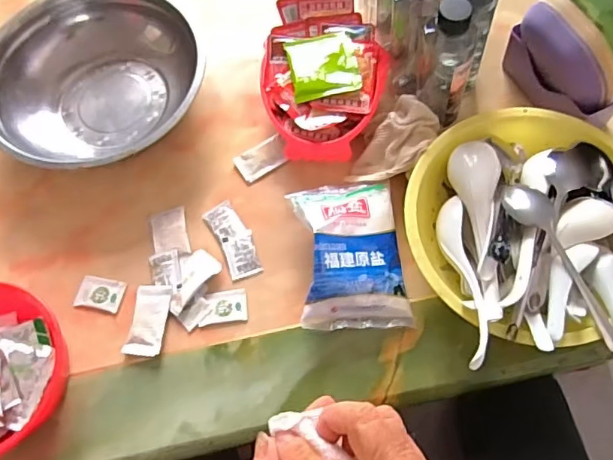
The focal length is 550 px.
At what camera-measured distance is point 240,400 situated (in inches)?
22.09

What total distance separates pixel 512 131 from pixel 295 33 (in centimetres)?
28.4

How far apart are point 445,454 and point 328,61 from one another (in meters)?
0.705

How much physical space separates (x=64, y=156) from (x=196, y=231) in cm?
19.3

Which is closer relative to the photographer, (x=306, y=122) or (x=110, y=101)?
(x=306, y=122)

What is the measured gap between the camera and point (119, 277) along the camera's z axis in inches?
24.26

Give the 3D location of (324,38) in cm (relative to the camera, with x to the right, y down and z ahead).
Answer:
(2.2, -23.0, 65.7)

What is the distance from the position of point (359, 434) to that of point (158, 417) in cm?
31.8

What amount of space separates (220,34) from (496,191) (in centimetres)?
48.0

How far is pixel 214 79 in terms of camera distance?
728 mm

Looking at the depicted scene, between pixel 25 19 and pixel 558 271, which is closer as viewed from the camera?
pixel 558 271

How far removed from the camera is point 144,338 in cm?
57.7

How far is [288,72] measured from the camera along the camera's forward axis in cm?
64.9

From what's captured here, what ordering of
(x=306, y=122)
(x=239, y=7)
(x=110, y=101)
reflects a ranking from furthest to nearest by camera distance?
(x=239, y=7) → (x=110, y=101) → (x=306, y=122)

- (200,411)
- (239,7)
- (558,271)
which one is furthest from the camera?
(239,7)

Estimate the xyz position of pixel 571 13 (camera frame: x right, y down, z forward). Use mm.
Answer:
(274, -223, 548)

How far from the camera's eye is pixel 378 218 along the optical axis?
57.9 cm

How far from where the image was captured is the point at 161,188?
653mm

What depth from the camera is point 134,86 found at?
0.723 metres

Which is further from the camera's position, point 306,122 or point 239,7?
point 239,7

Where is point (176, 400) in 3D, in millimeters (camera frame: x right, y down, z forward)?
(-130, 170, 555)

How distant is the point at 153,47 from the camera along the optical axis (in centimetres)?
68.5

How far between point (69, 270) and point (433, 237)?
40.4 centimetres
